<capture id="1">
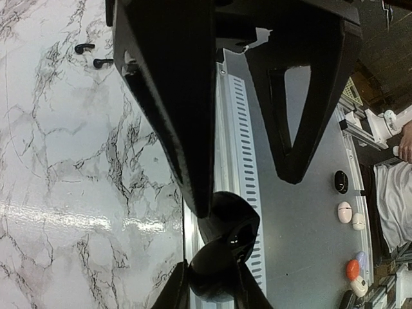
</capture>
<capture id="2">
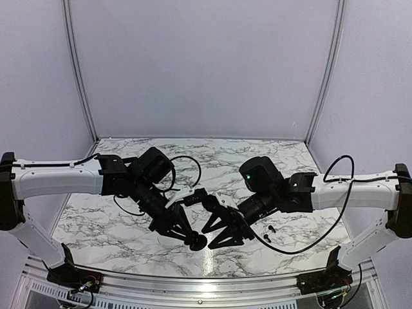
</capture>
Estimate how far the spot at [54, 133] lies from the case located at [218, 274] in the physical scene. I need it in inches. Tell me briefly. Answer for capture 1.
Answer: approx 9.5 inches
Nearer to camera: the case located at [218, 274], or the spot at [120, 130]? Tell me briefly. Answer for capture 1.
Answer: The case located at [218, 274] sits closer.
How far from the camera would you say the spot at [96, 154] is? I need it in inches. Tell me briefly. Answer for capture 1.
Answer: Close to 9.1 inches.
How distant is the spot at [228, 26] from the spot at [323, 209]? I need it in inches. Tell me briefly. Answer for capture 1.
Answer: They're about 16.5 inches apart.
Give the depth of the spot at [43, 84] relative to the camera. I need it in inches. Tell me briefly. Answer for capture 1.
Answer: I'd estimate 8.5 inches.
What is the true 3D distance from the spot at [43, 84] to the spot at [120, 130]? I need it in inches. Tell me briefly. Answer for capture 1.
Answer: I'd say 5.1 inches.
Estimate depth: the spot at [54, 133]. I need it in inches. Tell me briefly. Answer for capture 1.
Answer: Roughly 8.3 inches from the viewpoint.
